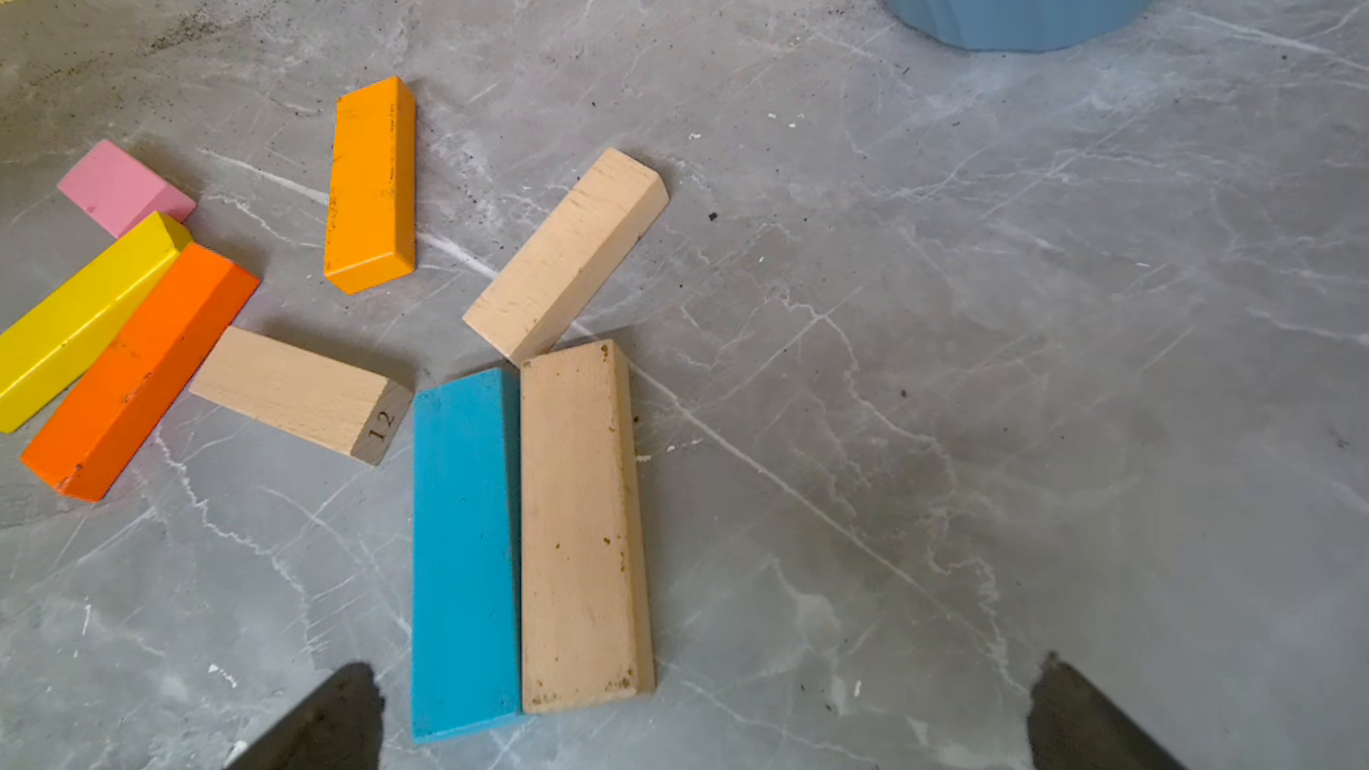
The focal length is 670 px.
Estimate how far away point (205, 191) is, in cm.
30.5
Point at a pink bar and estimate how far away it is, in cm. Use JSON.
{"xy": [119, 191], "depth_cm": 29.4}
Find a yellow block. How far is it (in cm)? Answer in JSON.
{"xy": [20, 373], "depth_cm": 25.0}
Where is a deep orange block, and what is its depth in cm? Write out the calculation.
Location: (106, 418)
Opposite edges: (108, 348), (175, 398)
Apparent size = sqrt((175 - 108)^2 + (398 - 348)^2) = 84 px
True size: about 3.0 cm
Distance = focal length * true size / apparent size = 670 * 3.0 / 84 = 23.9 cm
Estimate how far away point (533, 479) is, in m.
0.187
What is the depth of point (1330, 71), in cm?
20.4
